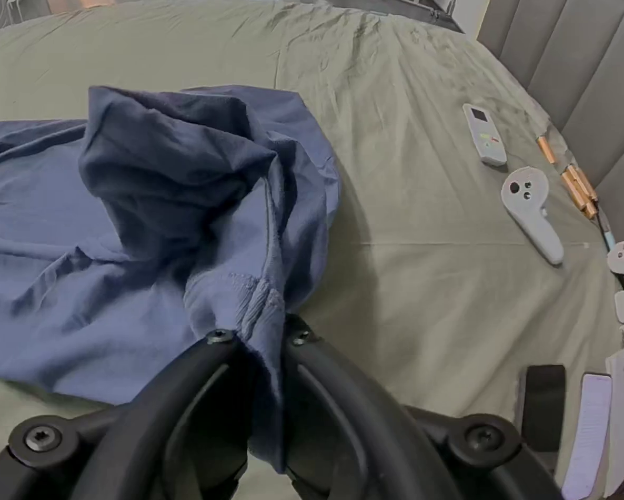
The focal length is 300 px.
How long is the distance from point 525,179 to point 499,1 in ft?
2.219

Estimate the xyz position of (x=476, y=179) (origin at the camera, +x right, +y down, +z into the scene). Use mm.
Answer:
(226, -83, 363)

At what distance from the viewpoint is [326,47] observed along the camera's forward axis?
487mm

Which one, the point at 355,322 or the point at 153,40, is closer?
the point at 355,322

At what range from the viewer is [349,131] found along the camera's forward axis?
1.192 feet

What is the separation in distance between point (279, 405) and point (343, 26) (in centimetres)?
75.0

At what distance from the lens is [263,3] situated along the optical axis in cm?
60.1

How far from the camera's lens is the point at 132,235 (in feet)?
0.600

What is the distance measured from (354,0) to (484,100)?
2738mm

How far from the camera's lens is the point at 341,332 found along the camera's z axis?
24.5cm

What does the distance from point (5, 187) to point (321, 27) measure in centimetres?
67.7

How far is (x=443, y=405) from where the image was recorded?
225 millimetres

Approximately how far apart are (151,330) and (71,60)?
0.591m

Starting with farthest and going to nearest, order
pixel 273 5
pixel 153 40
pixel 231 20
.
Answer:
1. pixel 273 5
2. pixel 231 20
3. pixel 153 40

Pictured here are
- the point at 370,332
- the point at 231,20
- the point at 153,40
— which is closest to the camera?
the point at 370,332

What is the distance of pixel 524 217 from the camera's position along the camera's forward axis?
1.069ft

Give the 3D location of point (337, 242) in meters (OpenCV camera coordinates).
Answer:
(0.024, -0.007, 0.285)

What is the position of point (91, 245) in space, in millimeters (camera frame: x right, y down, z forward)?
(-185, 4, 207)

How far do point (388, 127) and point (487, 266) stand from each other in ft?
0.730

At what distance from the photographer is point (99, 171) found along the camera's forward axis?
0.473 ft

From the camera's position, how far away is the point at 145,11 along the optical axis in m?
0.523

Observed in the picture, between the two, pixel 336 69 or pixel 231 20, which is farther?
pixel 231 20

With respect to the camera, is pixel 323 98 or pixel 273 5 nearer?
pixel 323 98
